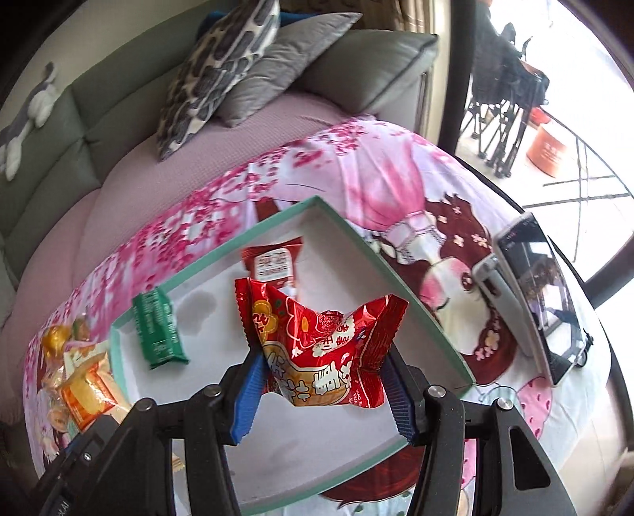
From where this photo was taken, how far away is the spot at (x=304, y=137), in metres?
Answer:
The camera is 0.363 m from the spot at (x=304, y=137).
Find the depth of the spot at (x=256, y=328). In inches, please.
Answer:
Somewhere near 4.2 in.
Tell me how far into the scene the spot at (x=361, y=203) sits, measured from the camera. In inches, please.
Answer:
Somewhere near 10.6 in.
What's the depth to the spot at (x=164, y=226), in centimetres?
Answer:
The camera is 31.3 cm from the spot at (x=164, y=226).
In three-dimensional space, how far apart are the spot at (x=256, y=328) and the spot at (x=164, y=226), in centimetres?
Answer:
Approximately 31.4 cm.
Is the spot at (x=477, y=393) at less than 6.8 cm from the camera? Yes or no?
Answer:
no
